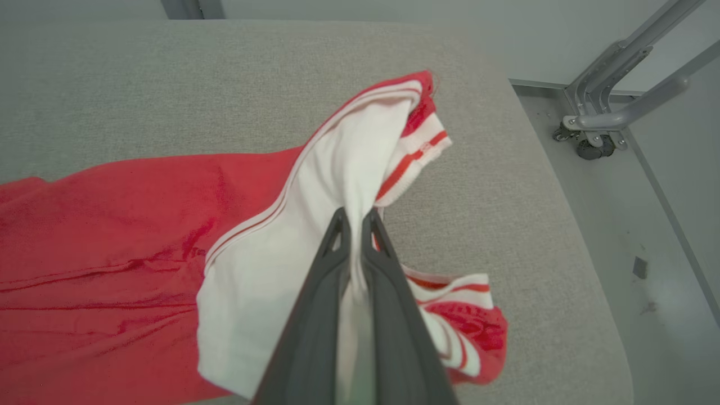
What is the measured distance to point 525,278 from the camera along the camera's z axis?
8.97 inches

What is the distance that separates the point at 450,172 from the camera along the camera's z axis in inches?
10.05

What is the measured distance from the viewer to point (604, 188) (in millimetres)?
713

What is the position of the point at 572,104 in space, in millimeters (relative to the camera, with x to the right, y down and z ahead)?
(614, -273, 769)

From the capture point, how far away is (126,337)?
0.158m

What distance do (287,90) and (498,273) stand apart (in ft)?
0.820

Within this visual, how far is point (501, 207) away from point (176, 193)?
268 millimetres

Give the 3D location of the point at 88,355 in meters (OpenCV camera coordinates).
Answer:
(-0.158, 0.092, 0.152)

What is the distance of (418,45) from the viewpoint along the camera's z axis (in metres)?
0.327

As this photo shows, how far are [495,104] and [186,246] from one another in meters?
0.327

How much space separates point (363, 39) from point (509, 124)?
0.191 m

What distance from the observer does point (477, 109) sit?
296 millimetres

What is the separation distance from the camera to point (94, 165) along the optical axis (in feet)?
0.670

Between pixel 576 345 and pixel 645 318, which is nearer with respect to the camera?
pixel 576 345

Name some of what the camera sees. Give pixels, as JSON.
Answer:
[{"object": "garment", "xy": [337, 168]}]

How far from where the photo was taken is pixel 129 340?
0.518ft

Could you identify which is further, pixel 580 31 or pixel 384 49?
pixel 580 31

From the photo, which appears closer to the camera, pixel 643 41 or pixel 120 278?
pixel 120 278
